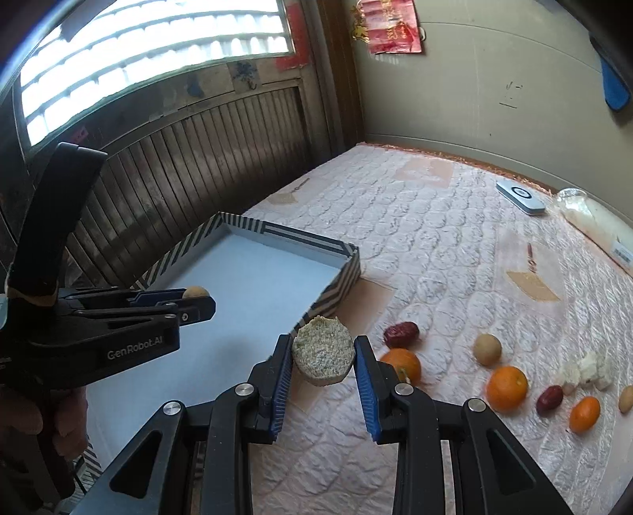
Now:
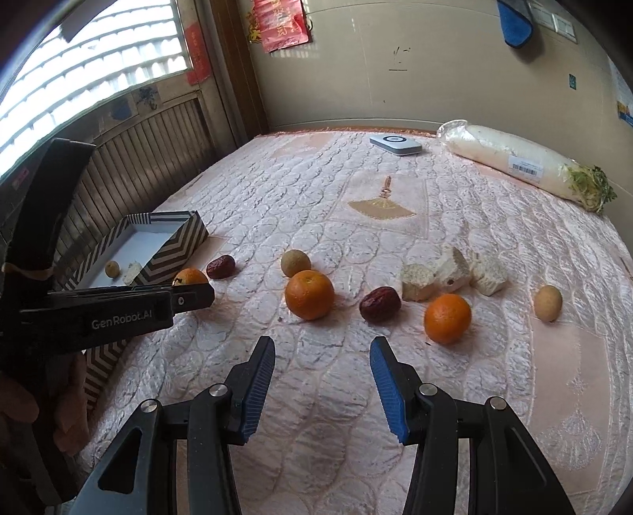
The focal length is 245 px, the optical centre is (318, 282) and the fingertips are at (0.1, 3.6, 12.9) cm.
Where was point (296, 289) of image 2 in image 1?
[509, 389]
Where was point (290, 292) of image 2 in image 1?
[502, 391]
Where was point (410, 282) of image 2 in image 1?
[569, 381]
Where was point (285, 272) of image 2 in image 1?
[477, 356]
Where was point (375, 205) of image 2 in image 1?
[528, 281]
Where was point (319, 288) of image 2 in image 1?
[524, 388]
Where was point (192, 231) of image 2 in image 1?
[351, 274]
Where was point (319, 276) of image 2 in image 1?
[522, 374]
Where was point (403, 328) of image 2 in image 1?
[555, 418]
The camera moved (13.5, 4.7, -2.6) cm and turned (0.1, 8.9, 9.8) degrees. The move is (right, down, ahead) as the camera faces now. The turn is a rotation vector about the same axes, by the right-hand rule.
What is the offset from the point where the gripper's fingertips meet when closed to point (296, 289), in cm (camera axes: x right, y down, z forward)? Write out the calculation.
Same point in image 1: (509, 389)
Lens distortion: too large to triangulate
Depth ≈ 15.9 cm
Right of the camera = (x − centre x) × depth / focal length = (296 − 318) × 15.9 / 245 = -1.4 cm
Down from the camera = (y − centre y) × depth / focal length = (289 − 282) × 15.9 / 245 = 0.5 cm
Offset = (right, down, depth) − fingertips = (-1.4, 0.5, 15.9) − (0.1, 3.6, 12.9) = (-1.5, -3.1, 3.0) cm
Between the fingers? no
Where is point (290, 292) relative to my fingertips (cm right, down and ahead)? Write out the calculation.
Same point in image 1: (502, 391)
Lens distortion: too large to triangulate
Depth ≈ 16.2 cm
Right of the camera = (x − centre x) × depth / focal length = (290 − 318) × 16.2 / 245 = -1.9 cm
Down from the camera = (y − centre y) × depth / focal length = (292 − 282) × 16.2 / 245 = 0.7 cm
Offset = (right, down, depth) − fingertips = (-1.9, 0.7, 16.2) − (0.1, 3.6, 12.9) = (-2.0, -2.9, 3.3) cm
Between the fingers? no
